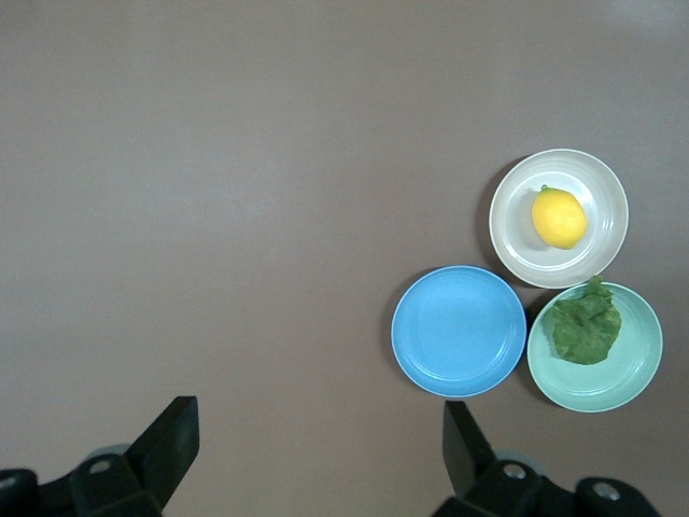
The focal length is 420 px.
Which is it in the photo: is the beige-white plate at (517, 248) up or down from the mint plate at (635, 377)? Up
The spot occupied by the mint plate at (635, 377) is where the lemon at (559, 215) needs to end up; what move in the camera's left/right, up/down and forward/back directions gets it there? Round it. 0.16 meters to the right; 0.24 meters down; 0.08 meters forward
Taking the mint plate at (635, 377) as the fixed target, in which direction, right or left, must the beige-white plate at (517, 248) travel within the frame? Right
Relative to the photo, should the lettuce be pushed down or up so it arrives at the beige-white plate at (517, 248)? Up
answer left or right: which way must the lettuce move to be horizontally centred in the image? Left
